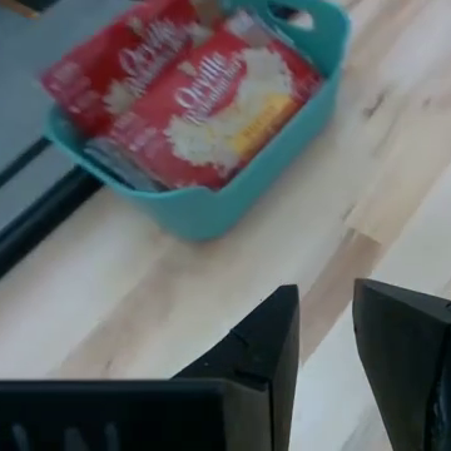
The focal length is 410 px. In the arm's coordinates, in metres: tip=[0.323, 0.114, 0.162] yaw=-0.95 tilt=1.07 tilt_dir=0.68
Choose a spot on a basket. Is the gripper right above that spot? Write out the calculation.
Basket: at (218, 202)
Going straight down, the gripper lands at: (334, 442)
Offset right in the image ≈ -0.061 m
Offset up in the image ≈ 0.124 m
Image right, in the arm's axes = (cos(yaw), sin(yaw)) = (cos(-0.95), sin(-0.95)) = (0.582, -0.813)
Image up, in the arm's axes = (-sin(yaw), cos(yaw)) = (0.813, 0.582)
Move = offset right × image right + offset up × image up = -0.061 × (0.582, -0.813) + 0.124 × (0.813, 0.582) = (0.065, 0.122) m
Goal = tip + move = (0.323, 0.114) + (0.065, 0.122) = (0.388, 0.236) m
Distance to move = √(0.065² + 0.122²) = 0.138 m
Lined up (within 0.02 m)? 0.138 ≥ 0.02, so no
